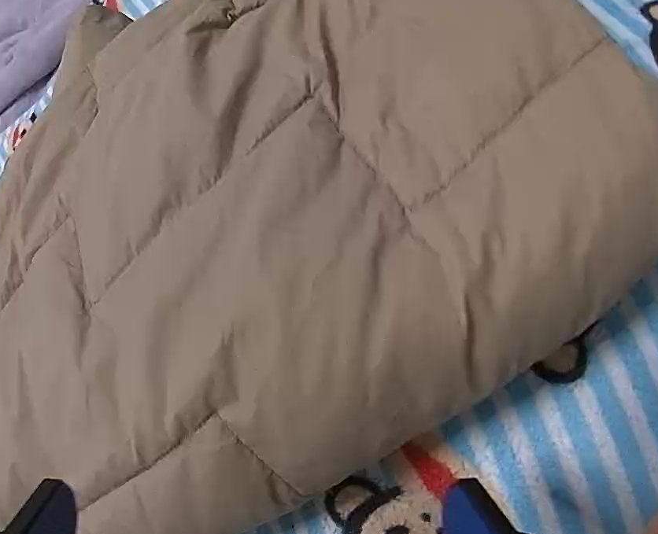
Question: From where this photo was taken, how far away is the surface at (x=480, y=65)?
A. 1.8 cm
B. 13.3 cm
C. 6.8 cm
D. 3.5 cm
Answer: B.

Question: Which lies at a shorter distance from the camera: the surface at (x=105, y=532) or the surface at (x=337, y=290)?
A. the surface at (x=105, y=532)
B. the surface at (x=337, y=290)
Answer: B.

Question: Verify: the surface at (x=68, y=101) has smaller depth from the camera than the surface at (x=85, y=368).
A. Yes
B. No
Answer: B.

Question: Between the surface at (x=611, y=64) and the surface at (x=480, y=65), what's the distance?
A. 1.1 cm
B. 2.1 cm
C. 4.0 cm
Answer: C.

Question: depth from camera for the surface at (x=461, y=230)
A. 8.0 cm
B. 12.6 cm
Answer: B.

